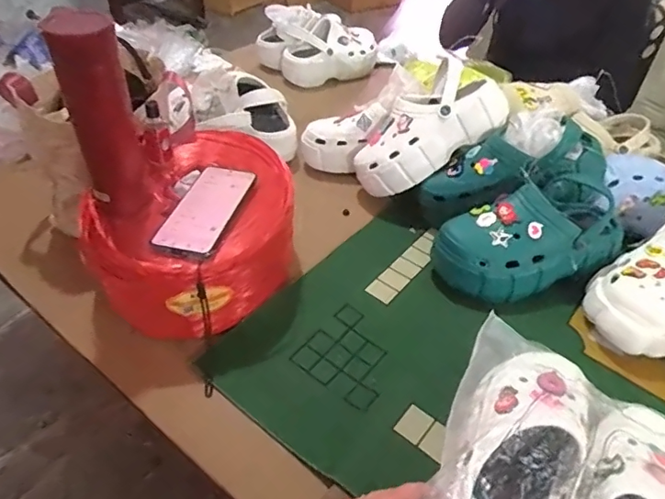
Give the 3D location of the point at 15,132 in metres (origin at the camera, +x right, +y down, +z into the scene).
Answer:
(-0.531, -0.196, 0.870)

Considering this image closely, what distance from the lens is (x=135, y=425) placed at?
1.259 metres

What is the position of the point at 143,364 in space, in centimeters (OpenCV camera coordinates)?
(-22.7, 13.9, 62.5)

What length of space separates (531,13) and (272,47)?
2.027 ft

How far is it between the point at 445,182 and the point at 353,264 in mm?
194

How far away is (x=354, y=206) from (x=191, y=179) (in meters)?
0.292

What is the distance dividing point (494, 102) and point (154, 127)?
19.30 inches

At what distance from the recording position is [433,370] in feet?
2.026

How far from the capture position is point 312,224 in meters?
0.828

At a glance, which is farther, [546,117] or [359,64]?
[359,64]

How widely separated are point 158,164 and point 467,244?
42.9 centimetres

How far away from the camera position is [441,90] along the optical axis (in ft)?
2.669

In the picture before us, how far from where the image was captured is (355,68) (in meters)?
1.212

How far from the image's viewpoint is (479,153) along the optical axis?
2.563ft

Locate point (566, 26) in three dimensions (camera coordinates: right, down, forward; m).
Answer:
(0.552, -0.529, 1.227)

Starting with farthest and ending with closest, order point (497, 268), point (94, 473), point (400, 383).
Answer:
point (94, 473) > point (497, 268) > point (400, 383)

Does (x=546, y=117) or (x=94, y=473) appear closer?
(x=546, y=117)

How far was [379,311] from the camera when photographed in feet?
2.306

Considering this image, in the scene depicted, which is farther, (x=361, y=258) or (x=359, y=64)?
(x=359, y=64)

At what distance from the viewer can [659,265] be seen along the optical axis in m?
0.666

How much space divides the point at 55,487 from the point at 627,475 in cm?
121.5

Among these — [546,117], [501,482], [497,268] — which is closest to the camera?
[501,482]

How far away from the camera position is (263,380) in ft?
2.025
